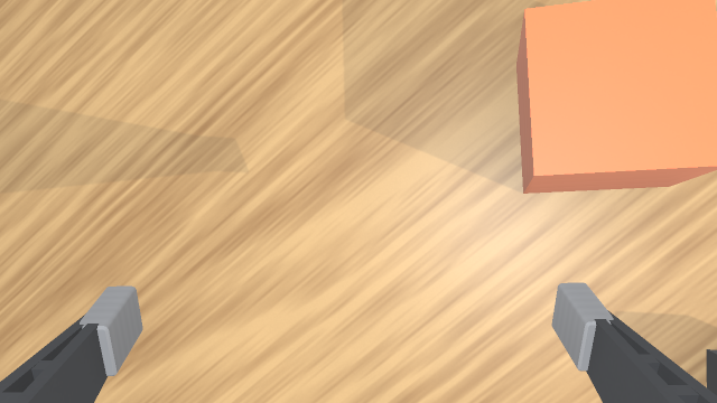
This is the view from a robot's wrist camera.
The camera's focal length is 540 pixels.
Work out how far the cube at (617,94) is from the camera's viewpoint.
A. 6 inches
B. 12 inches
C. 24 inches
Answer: A
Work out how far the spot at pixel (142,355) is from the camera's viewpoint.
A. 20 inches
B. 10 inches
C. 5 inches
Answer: B
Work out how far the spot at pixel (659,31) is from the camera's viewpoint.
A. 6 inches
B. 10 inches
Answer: A
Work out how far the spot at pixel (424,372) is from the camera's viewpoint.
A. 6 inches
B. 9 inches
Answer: B
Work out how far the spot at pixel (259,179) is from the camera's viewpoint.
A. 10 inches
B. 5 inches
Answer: A
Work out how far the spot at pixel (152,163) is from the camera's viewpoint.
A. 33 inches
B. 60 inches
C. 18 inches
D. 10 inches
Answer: D
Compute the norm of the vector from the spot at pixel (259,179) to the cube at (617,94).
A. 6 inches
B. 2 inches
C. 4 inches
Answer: A
